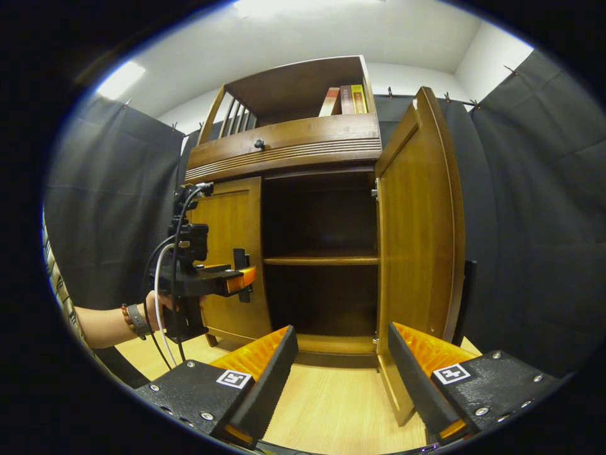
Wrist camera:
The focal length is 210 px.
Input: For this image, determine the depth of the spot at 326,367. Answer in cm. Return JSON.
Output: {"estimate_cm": 47}
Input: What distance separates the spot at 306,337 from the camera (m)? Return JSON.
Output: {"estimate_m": 0.53}
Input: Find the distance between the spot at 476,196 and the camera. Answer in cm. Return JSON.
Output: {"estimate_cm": 62}
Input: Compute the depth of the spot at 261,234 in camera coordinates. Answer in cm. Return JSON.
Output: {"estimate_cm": 44}
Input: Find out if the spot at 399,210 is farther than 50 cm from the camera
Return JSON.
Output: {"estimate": false}
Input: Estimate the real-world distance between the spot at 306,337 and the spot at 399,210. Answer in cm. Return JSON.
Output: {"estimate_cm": 51}
